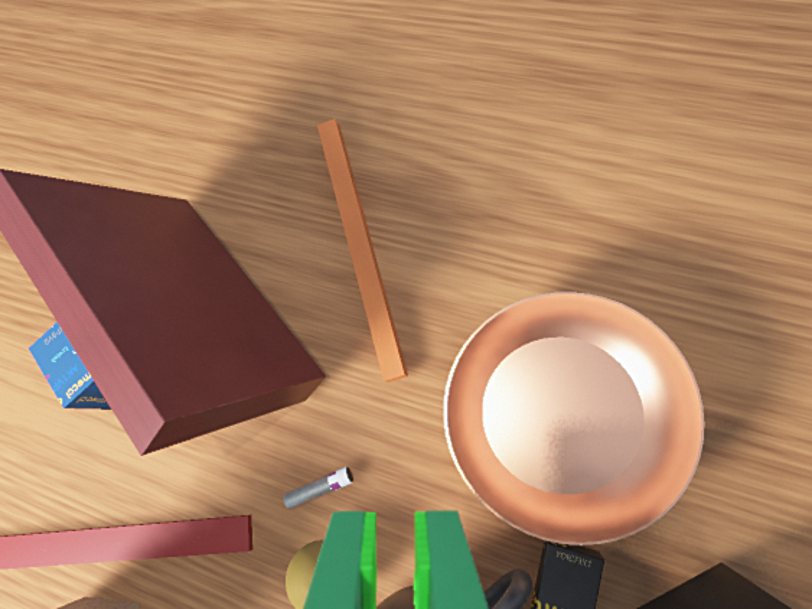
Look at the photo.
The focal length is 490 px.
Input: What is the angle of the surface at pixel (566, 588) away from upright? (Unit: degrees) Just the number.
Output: 90
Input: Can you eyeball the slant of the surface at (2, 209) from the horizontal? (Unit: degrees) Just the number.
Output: 22
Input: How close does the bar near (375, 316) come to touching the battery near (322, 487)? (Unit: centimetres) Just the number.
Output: 5.8
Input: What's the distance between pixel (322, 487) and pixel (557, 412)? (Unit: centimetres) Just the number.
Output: 14.8
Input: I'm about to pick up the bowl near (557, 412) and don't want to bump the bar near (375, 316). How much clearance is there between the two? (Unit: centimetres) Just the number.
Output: 3.6
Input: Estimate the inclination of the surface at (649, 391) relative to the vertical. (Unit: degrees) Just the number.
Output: 48
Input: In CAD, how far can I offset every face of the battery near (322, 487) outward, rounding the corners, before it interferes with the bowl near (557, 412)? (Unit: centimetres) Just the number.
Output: 7.2
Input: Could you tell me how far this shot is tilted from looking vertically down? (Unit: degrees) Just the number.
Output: 18
